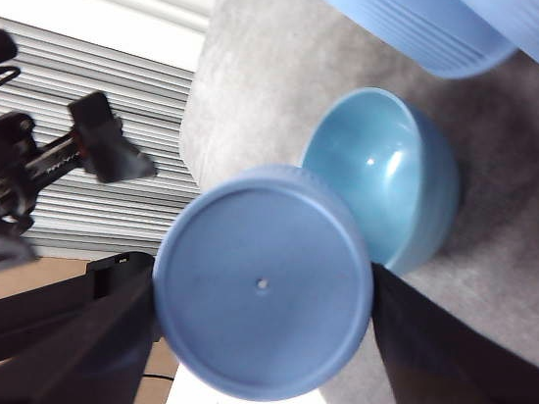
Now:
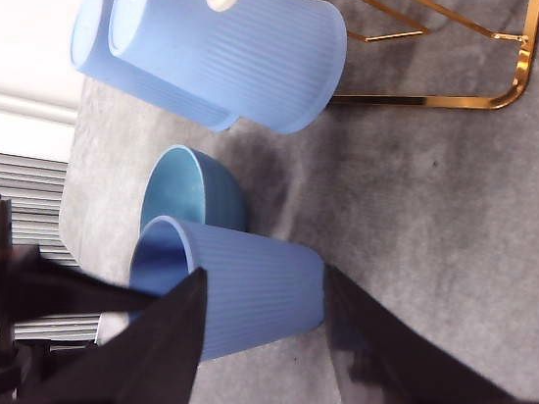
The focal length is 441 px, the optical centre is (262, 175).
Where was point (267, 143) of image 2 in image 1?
[509, 102]
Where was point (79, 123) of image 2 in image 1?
[211, 32]
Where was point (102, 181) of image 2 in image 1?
[233, 104]
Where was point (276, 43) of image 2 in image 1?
out of view
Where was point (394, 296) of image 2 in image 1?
out of view
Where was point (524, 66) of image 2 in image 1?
out of view
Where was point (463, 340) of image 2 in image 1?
out of view
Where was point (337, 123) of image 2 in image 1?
out of view
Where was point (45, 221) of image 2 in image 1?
[160, 126]
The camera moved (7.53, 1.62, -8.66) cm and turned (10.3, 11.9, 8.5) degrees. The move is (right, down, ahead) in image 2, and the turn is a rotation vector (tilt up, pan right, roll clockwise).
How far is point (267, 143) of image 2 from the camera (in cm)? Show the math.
In image 1: (509, 102)
Lens distortion: small
Corrected for the turn = (509, 102) rotated by (-10.3, -11.9, -8.5) degrees = (390, 159)
Disparity in x = 390 - 267 = 123 px
Pixels from centre = 390 - 262 = 128 px
Depth = (focal length * move right - pixels from centre * move ahead) / disparity = (441 * 7.53 - 128 * (-8.66)) / 123 = (3320.73 - (-1108.48)) / 123 = 4429.21 / 123 = 36.0 cm
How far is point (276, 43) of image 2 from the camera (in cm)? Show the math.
In image 1: out of view, so can't triangulate
Depth: about 22.0 cm
